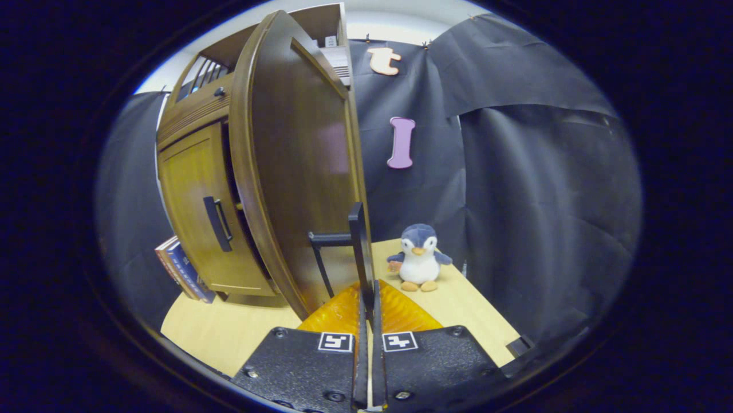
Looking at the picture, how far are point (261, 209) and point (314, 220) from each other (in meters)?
0.069

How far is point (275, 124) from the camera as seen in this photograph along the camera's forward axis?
0.095 m

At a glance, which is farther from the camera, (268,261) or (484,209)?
(484,209)

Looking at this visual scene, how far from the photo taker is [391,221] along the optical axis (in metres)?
0.957

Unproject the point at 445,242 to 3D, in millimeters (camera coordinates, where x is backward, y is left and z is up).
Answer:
(-1009, -462, -215)

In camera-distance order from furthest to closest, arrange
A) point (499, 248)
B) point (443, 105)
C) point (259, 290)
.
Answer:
1. point (443, 105)
2. point (499, 248)
3. point (259, 290)

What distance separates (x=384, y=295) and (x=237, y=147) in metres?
0.143

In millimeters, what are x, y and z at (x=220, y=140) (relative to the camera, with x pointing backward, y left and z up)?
(-267, 318, 172)

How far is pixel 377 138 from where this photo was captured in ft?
2.691

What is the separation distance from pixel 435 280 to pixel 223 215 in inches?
25.32

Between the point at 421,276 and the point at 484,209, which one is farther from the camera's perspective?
the point at 484,209

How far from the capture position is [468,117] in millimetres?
684

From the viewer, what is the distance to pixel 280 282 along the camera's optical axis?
0.105m

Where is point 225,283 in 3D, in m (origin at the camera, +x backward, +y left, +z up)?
(-0.392, 0.445, -0.257)

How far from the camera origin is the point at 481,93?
0.510 metres

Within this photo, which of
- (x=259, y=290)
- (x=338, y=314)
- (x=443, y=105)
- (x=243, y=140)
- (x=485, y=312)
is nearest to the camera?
(x=243, y=140)

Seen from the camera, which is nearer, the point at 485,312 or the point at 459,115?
the point at 485,312

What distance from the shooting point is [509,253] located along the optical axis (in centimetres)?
57.7

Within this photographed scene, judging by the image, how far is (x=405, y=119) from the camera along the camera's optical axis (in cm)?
81.1

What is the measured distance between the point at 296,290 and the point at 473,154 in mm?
949

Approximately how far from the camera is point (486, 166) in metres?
0.679

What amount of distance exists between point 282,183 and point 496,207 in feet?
2.719

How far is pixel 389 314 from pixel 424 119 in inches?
39.59
